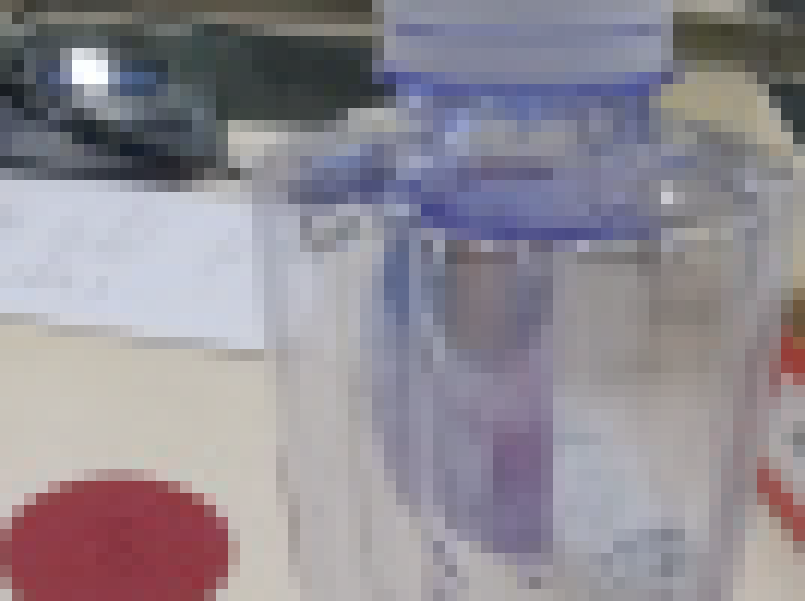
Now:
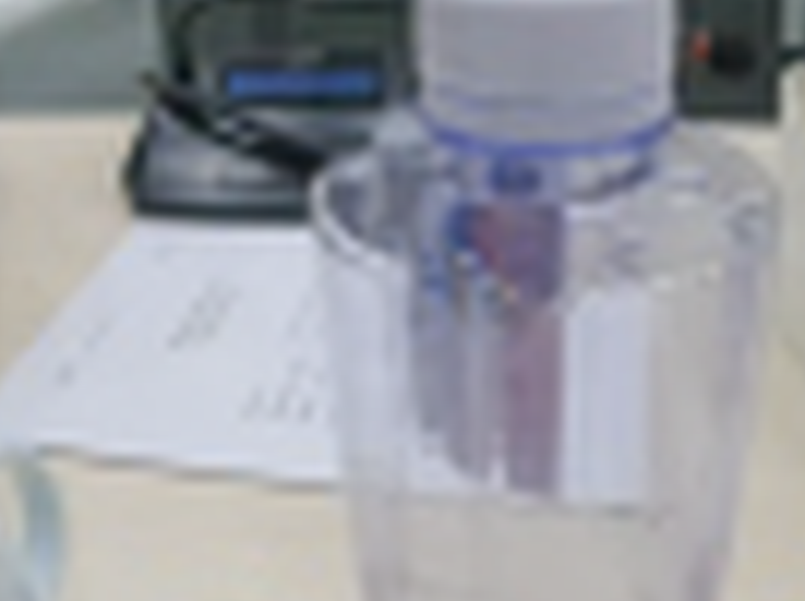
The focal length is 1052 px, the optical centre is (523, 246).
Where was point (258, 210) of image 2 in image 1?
[54, 167]
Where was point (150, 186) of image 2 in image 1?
out of view
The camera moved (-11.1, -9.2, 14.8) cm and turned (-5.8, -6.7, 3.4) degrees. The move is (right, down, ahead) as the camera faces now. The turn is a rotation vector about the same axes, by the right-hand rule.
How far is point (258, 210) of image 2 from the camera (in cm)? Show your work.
Same point in image 1: (54, 167)
Lens distortion: too large to triangulate
Estimated depth ≈ 58.4 cm
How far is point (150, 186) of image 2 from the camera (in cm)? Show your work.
Same point in image 1: out of view, so can't triangulate
Estimated depth ≈ 60.0 cm
